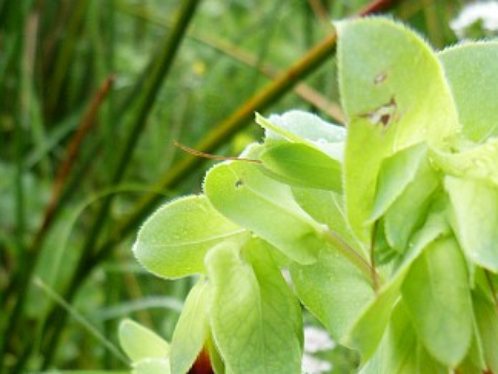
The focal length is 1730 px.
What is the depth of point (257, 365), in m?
0.231
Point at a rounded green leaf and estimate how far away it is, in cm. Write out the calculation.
Location: (180, 237)
Edge pixels: (139, 262), (220, 214)
Span in the image = sqrt((220 - 139)^2 + (262 - 214)^2) = 94 px
Actual span: about 1.3 cm
Depth = focal length * actual span / span in the image = 1730 * 1.3 / 94 = 23.9 cm
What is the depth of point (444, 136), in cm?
22.1
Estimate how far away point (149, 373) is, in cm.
26.7
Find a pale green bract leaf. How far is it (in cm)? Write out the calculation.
Location: (386, 103)
Edge pixels: (366, 240), (397, 23)
Span in the image = sqrt((397 - 366)^2 + (240 - 23)^2) = 219 px
Actual span: about 2.7 cm
Depth = focal length * actual span / span in the image = 1730 * 2.7 / 219 = 21.3 cm
